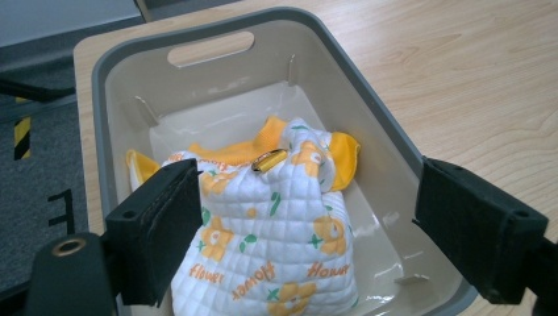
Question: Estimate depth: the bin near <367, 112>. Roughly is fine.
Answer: 22 centimeters, roughly.

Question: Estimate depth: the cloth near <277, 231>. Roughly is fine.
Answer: 16 centimeters, roughly.

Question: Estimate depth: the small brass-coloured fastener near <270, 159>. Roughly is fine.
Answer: 18 centimeters, roughly.

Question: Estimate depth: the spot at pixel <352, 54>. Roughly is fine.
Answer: 36 centimeters, roughly.

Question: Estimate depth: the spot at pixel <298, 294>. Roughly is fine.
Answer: 16 centimeters, roughly.

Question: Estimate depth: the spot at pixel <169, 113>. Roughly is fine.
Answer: 30 centimeters, roughly.

